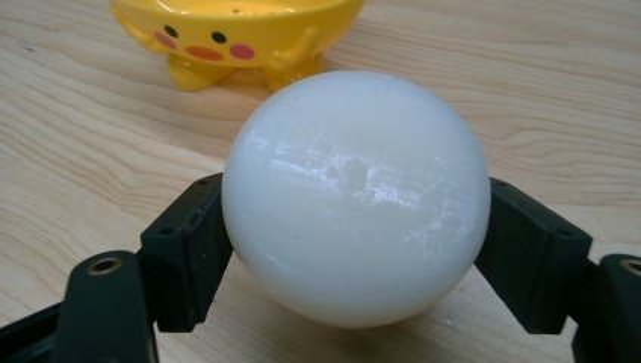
### the depth at the white ball located at (356, 197)?
69 millimeters

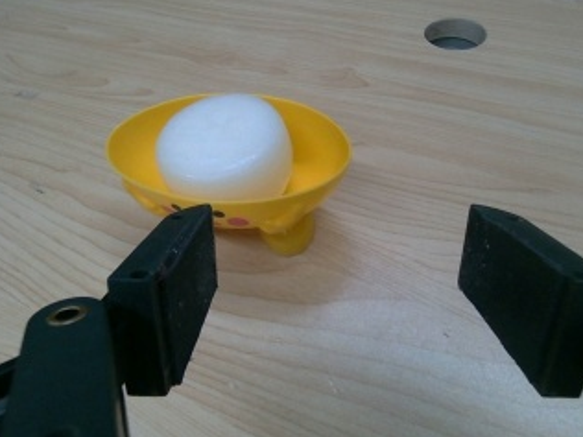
### the depth at the surface at (137, 131)?
222 millimeters

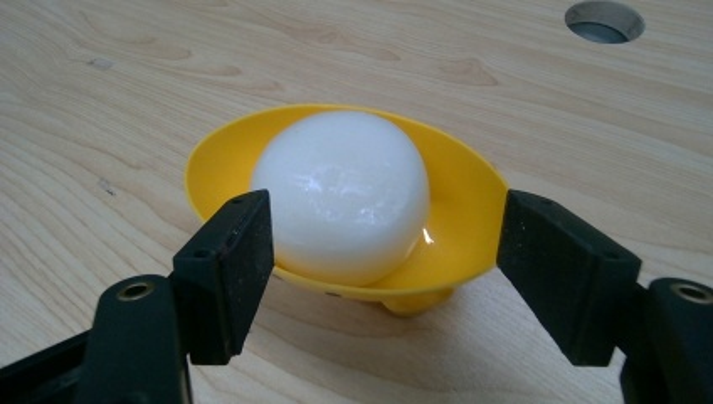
### the depth at the white ball located at (343, 202)?
123 millimeters

